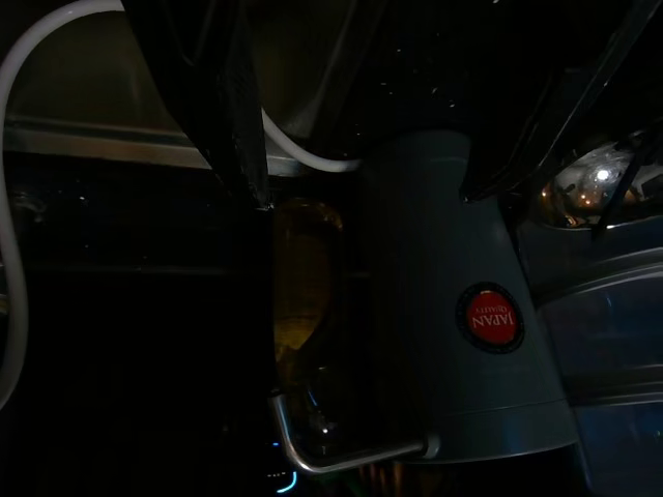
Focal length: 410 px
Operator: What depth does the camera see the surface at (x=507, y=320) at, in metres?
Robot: 0.26 metres.
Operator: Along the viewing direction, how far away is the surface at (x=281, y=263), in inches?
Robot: Close to 15 inches.
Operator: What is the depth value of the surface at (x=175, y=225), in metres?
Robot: 0.41 metres, roughly.
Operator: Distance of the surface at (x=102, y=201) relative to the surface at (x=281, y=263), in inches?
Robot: That's roughly 7 inches.
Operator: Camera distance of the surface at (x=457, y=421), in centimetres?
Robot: It's roughly 24 centimetres from the lens.
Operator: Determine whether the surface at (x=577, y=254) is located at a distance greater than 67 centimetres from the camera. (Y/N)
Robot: N
